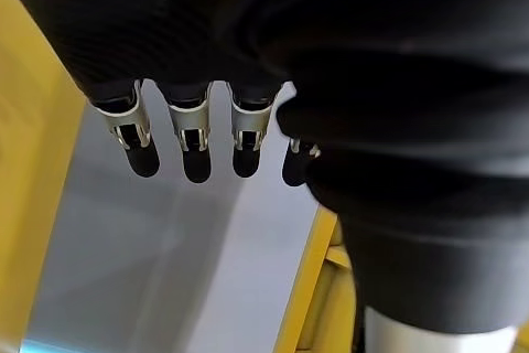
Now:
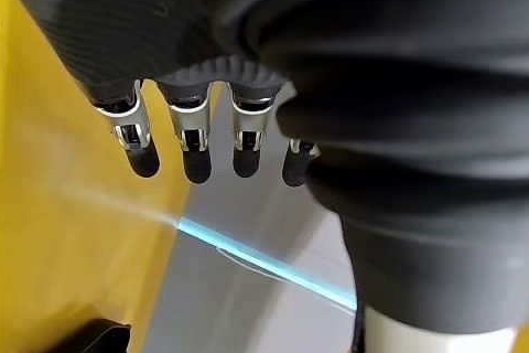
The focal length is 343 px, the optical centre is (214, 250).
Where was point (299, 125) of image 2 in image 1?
on the gripper
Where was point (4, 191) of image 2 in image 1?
out of view
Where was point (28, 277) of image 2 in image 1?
out of view
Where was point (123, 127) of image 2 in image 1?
on the gripper
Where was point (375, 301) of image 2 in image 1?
on the gripper
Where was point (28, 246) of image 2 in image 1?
out of view
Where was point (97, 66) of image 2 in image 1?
on the gripper
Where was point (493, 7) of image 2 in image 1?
on the gripper
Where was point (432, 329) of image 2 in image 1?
on the gripper
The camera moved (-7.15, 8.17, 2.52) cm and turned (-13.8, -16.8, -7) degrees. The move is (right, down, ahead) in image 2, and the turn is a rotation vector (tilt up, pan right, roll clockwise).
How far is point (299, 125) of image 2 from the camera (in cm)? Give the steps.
Match in image 1: it moves with the camera, so can't triangulate
Depth ≈ 6.2 cm
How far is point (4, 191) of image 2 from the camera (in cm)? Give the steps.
Match in image 1: out of view, so can't triangulate
Depth ≈ 20.0 cm
